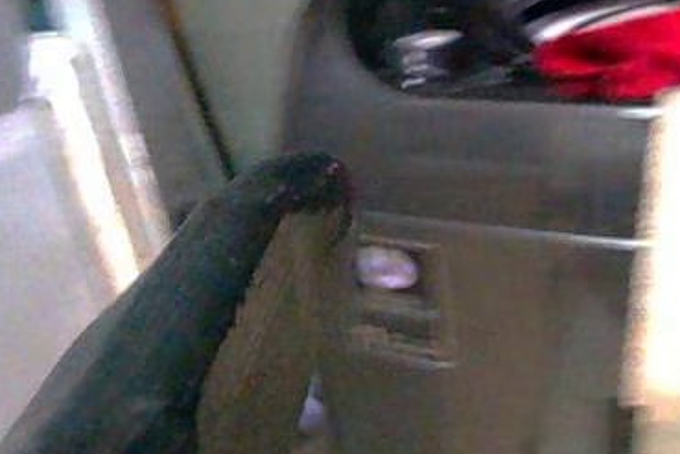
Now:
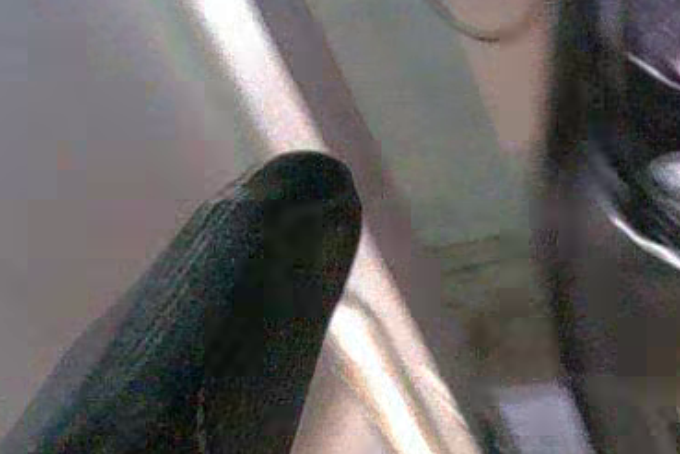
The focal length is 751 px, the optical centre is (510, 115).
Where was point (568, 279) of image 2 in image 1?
[293, 97]
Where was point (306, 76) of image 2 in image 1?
out of view
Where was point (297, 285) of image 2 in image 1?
on the gripper
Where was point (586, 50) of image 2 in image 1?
out of view
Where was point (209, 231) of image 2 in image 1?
on the gripper
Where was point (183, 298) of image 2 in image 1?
on the gripper
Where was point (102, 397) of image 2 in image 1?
on the gripper
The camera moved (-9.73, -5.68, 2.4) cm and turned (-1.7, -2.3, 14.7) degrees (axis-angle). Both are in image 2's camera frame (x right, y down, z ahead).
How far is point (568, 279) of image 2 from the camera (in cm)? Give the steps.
Match in image 1: (293, 97)
Lens distortion: small
Corrected for the turn = (293, 97) rotated by (1.7, 2.3, -14.7) degrees = (325, 127)
Shift in x = 325 - 568 = -243 px
Pixels from centre = 325 - 510 = -185 px
Depth = (focal length * move right - pixels from centre * move ahead) / shift = (751 * (-9.73) - (-185) * 2.4) / (-243) = (-7307.23 - (-444)) / (-243) = -6863.23 / (-243) = 28.2 cm
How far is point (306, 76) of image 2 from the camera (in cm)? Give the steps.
Match in image 1: out of view, so can't triangulate
Depth ≈ 22.3 cm
